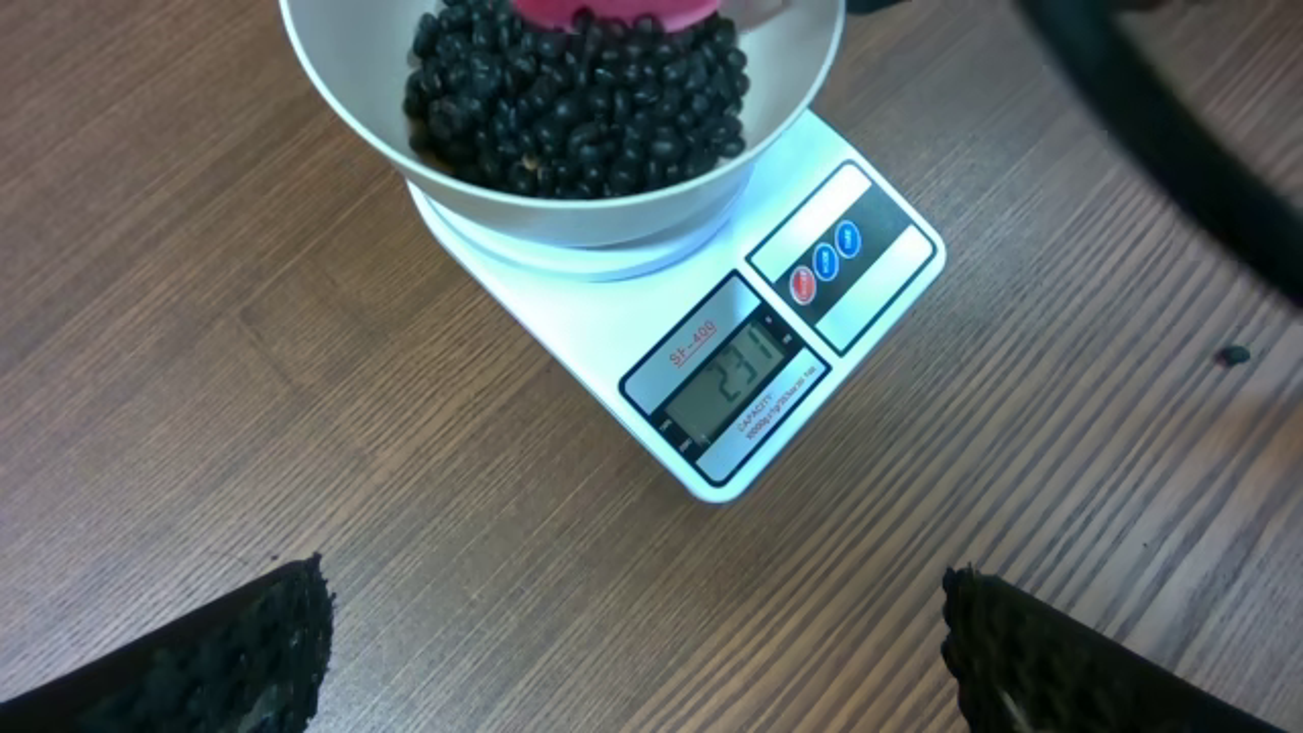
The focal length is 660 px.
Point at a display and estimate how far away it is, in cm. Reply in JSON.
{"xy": [735, 373], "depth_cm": 25.7}
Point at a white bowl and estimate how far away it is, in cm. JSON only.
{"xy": [351, 33], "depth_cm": 20.6}
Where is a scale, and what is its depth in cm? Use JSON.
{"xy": [713, 324], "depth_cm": 25.9}
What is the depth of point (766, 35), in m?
0.25
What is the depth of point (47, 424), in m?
0.25
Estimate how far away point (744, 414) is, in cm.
25.5
